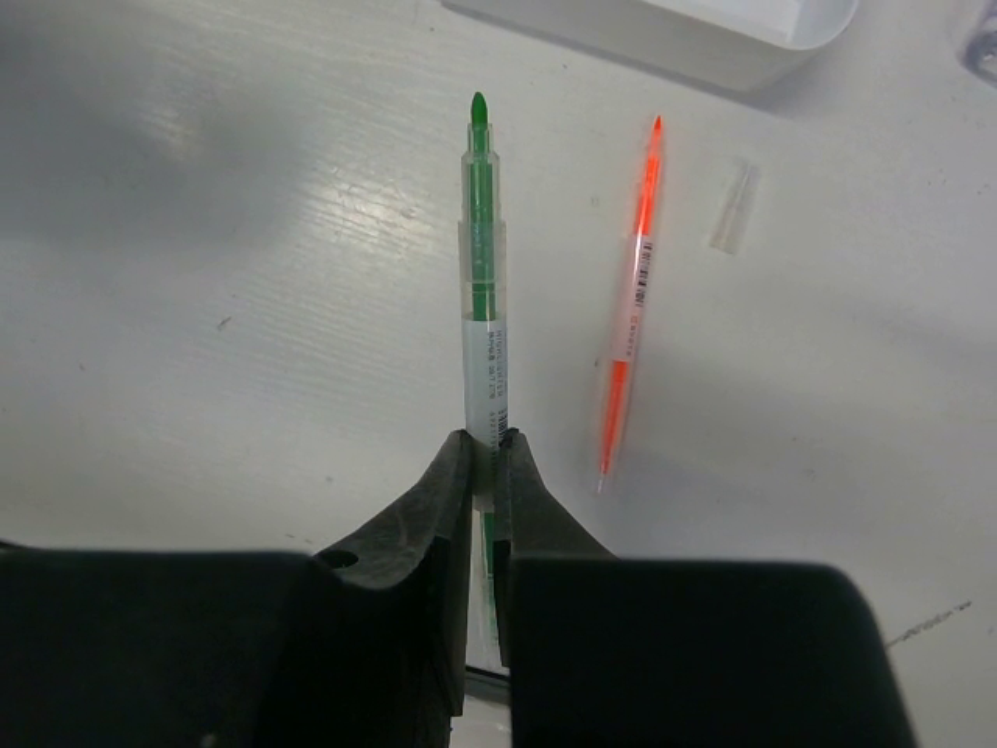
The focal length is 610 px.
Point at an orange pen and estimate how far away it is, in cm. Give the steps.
Pixel: (642, 248)
Endpoints: (601, 491), (660, 117)
Apparent span = sqrt((660 - 601)^2 + (491 - 117)^2) = 379 px
Actual span: about 14.7 cm
Distance = focal length * actual span / apparent span = 610 * 14.7 / 379 = 23.7 cm
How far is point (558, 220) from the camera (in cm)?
23.5
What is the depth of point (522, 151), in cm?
23.2
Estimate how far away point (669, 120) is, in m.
0.23
